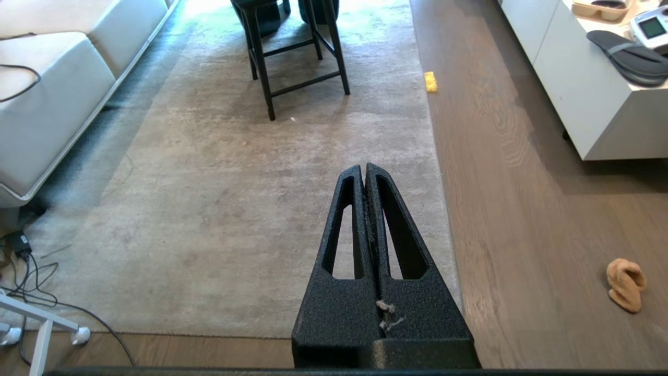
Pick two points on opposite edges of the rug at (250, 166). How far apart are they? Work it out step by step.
True size ~ 170.4 cm
Edge pixels: (46, 201), (433, 135)
Apparent size = sqrt((433 - 46)**2 + (201 - 135)**2) = 393 px
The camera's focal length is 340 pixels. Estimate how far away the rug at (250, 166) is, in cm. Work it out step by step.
Distance from the camera = focal length * true size / apparent size = 340 * 170.4 / 393 = 147.4 cm
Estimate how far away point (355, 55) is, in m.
1.919
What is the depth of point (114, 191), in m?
1.456
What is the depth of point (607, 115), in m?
1.049
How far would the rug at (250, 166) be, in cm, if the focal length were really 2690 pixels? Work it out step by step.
Distance from the camera = focal length * true size / apparent size = 2690 * 170.4 / 393 = 1166.4 cm
